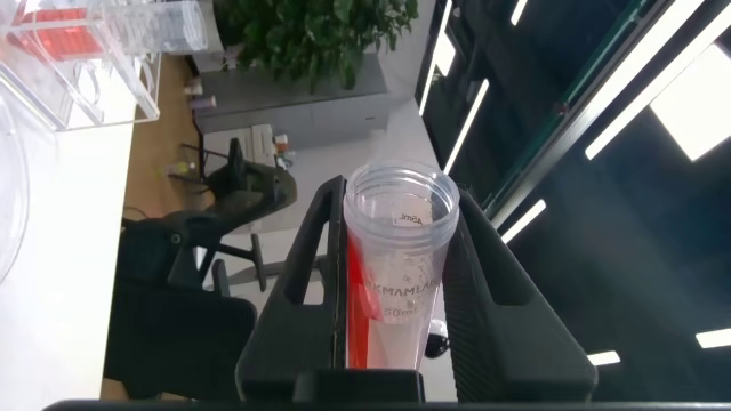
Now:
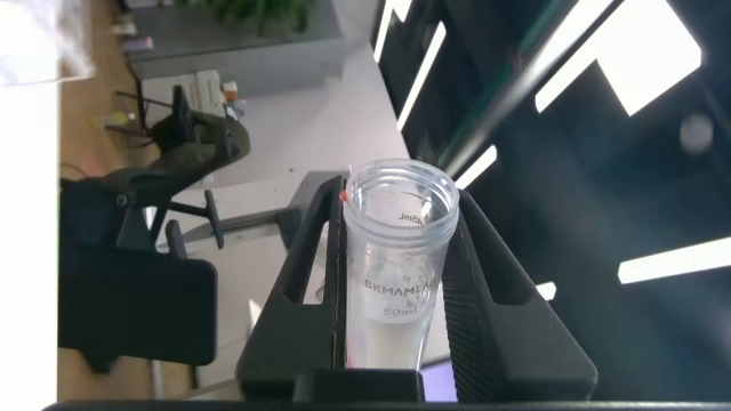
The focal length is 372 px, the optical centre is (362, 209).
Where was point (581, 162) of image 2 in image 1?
[640, 214]
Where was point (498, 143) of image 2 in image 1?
[545, 192]
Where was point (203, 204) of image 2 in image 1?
[250, 248]
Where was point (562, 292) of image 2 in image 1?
[626, 360]
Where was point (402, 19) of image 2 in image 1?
[445, 75]
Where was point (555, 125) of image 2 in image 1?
[607, 173]
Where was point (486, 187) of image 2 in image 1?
[532, 239]
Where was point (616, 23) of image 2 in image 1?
[668, 72]
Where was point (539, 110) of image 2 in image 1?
[589, 158]
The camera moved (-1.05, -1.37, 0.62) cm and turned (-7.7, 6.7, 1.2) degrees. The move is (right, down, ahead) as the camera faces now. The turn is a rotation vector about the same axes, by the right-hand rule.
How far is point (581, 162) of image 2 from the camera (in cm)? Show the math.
Same point in image 1: (640, 214)
Lens distortion: small
Corrected for the turn = (640, 214) rotated by (7.7, -6.7, -1.2) degrees = (579, 160)
Disparity in x = 579 - 581 = -2 px, too small to triangulate
Depth by eye ~ 314.5 cm
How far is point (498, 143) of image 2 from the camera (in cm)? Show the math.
Same point in image 1: (545, 192)
Lens distortion: small
Corrected for the turn = (545, 192) rotated by (7.7, -6.7, -1.2) degrees = (495, 140)
Disparity in x = 495 - 498 = -3 px, too small to triangulate
Depth by eye ~ 401.5 cm
